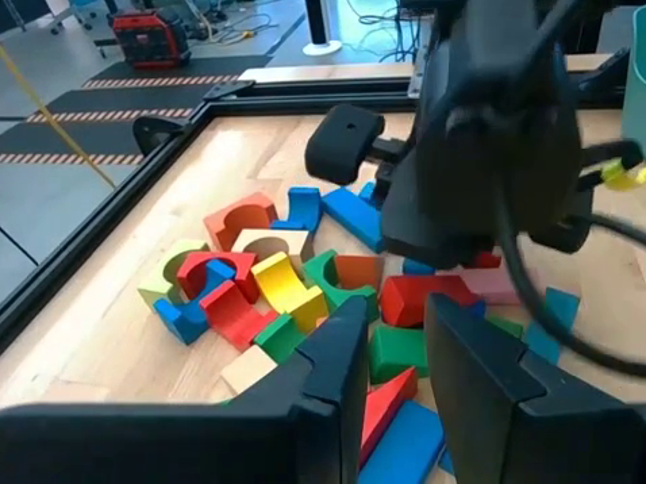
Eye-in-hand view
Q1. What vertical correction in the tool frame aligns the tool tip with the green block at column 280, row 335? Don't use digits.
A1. down one hundred four millimetres

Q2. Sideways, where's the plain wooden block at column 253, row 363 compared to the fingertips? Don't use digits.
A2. left seventy-five millimetres

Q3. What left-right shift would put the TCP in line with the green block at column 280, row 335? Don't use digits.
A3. left sixty-one millimetres

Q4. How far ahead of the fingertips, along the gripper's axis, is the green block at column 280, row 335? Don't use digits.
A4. one hundred sixty-two millimetres

